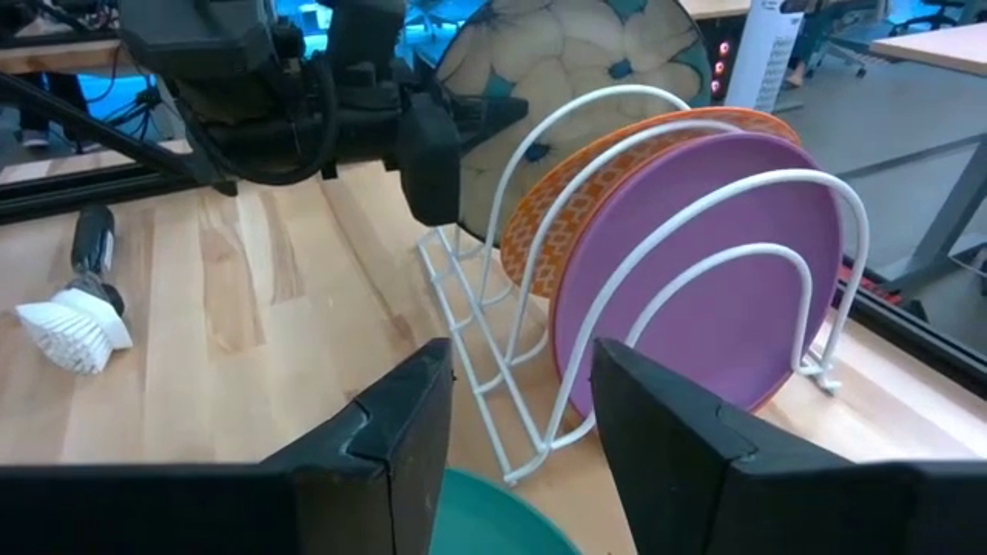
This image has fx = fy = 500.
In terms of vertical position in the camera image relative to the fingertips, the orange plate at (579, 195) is further up.
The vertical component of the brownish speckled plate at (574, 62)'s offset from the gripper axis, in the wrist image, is 7.1 cm up.
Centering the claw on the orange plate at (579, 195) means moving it 3.6 cm right and 0.0 cm up.
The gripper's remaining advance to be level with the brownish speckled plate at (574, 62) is 27.8 cm.
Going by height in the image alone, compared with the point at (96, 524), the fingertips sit higher.
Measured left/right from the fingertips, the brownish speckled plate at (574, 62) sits 4.5 cm right.
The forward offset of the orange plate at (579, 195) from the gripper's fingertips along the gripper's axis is 17.3 cm.
